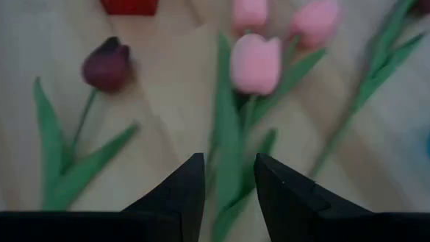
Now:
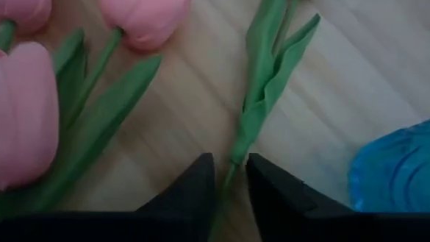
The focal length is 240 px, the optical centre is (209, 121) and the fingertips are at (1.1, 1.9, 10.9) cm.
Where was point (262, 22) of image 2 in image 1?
[384, 33]
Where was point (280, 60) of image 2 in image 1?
[390, 58]
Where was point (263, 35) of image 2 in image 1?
[382, 43]
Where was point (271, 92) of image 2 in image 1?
[380, 75]
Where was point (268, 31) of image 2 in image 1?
[386, 38]
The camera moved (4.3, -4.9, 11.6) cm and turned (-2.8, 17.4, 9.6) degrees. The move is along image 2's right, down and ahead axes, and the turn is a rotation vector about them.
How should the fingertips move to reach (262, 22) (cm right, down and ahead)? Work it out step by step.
Match in image 1: (384, 33)
Lens distortion: small, but the point shifts too little to triangulate reliably
Estimated depth ~ 11.4 cm
Right of the camera = (x - centre x) * depth / focal length = (262 - 209) * 11.4 / 240 = 2.5 cm
Down from the camera = (y - centre y) * depth / focal length = (22 - 121) * 11.4 / 240 = -4.7 cm
From the fingertips = (right, down, depth) - fingertips = (2.5, -4.7, 11.4) - (1.1, 1.9, 10.9) = (1.4, -6.6, 0.5) cm
Would the fingertips close on that exact spot? no
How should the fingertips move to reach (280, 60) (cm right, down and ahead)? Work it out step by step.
Match in image 1: (390, 58)
Lens distortion: small, but the point shifts too little to triangulate reliably
Estimated depth ~ 11.4 cm
Right of the camera = (x - centre x) * depth / focal length = (280 - 209) * 11.4 / 240 = 3.4 cm
Down from the camera = (y - centre y) * depth / focal length = (60 - 121) * 11.4 / 240 = -2.9 cm
From the fingertips = (right, down, depth) - fingertips = (3.4, -2.9, 11.4) - (1.1, 1.9, 10.9) = (2.3, -4.8, 0.5) cm
Would the fingertips close on that exact spot? no
